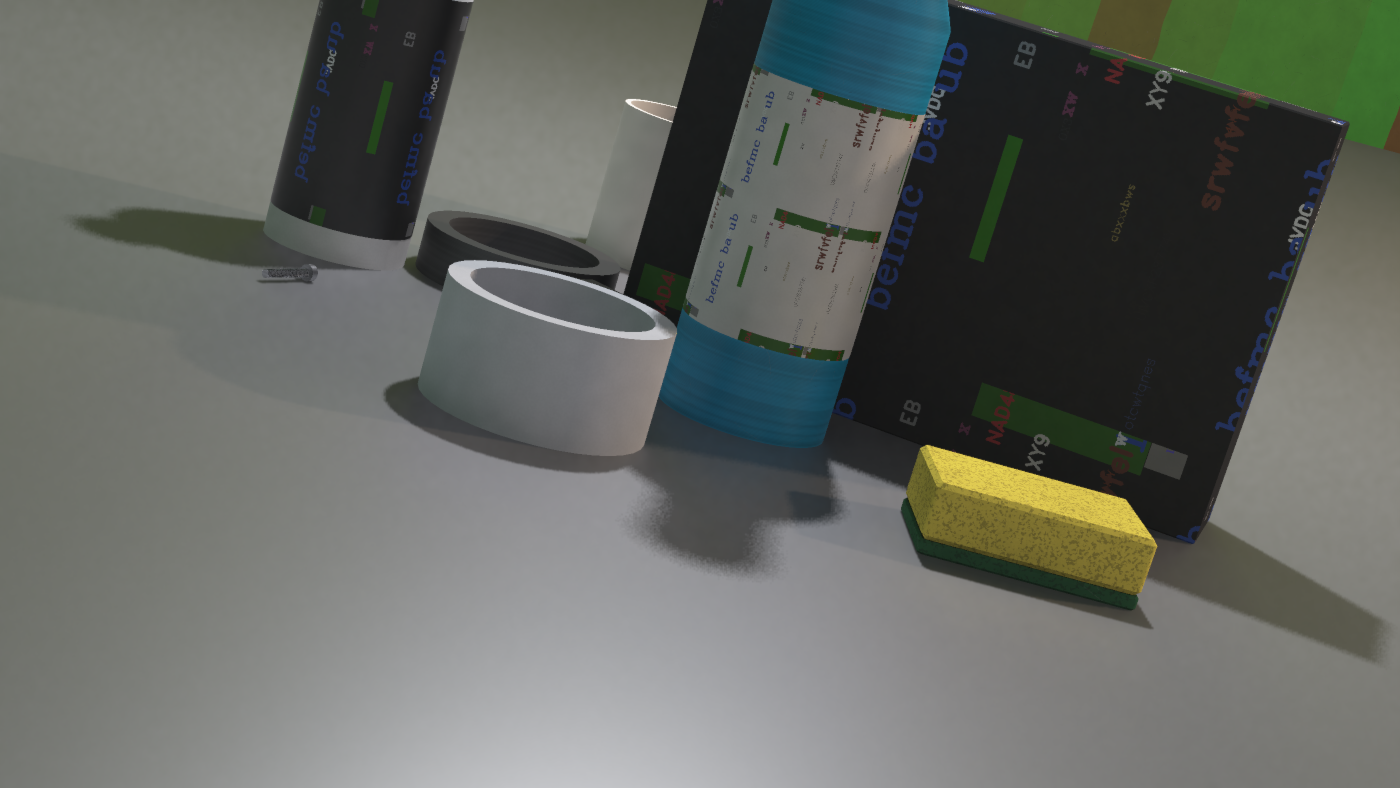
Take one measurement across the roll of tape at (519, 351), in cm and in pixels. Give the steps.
Physical span ~ 9.1 cm
Edges: (433, 327), (659, 391)
Span in the image = sqrt((659 - 433)**2 + (391 - 327)**2) = 235 px
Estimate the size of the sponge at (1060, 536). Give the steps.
Physical span ~ 9.8 cm
Edges: (907, 495), (1151, 561)
Span in the image = sqrt((1151 - 907)**2 + (561 - 495)**2) = 253 px
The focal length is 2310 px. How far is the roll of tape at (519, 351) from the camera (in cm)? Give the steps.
Depth = focal length * physical span / span in the image = 2310 * 9.1 / 235 = 89.5 cm
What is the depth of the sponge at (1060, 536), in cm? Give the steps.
Depth = focal length * physical span / span in the image = 2310 * 9.8 / 253 = 89.5 cm
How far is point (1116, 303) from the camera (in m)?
1.03
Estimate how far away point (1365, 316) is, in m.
2.01
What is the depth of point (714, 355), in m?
0.98
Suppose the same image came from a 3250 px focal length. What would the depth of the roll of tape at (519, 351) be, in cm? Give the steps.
Depth = focal length * physical span / span in the image = 3250 * 9.1 / 235 = 125.9 cm
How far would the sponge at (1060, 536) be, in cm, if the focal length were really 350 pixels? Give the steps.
Depth = focal length * physical span / span in the image = 350 * 9.8 / 253 = 13.6 cm
